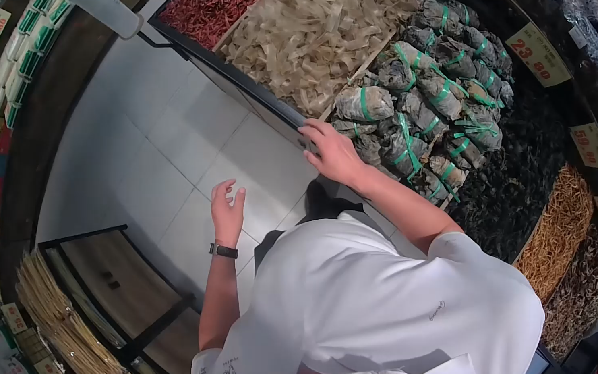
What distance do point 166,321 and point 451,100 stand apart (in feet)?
5.798

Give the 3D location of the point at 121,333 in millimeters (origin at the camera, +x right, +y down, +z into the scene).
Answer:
(-955, 801, 902)

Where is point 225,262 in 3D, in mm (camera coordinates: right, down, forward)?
(-153, 158, 484)

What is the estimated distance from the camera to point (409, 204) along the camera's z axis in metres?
0.404

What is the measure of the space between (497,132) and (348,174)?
0.398 metres

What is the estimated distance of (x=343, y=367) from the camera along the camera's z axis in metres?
0.172

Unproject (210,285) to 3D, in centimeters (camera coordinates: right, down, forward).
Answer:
(-18.2, 20.5, 46.1)

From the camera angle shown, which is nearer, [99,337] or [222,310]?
[222,310]

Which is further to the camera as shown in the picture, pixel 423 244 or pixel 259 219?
pixel 259 219

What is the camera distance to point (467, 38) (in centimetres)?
44.8

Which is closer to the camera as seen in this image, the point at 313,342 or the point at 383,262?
the point at 313,342

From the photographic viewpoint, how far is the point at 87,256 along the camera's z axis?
1139 mm

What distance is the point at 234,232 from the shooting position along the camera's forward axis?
502mm

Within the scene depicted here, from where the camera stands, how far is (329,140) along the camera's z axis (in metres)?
0.476

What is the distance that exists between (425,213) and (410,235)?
5.3cm

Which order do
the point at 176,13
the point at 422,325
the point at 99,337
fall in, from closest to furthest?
the point at 422,325
the point at 176,13
the point at 99,337

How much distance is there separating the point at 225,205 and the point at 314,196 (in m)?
1.070

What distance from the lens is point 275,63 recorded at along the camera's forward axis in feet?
1.949

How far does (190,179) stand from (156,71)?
0.874 m

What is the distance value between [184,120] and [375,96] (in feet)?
4.984

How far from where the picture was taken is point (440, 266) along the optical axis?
22.9 cm

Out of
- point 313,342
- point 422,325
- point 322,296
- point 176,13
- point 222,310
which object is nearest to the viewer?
point 422,325

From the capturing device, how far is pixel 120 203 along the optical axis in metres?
1.653
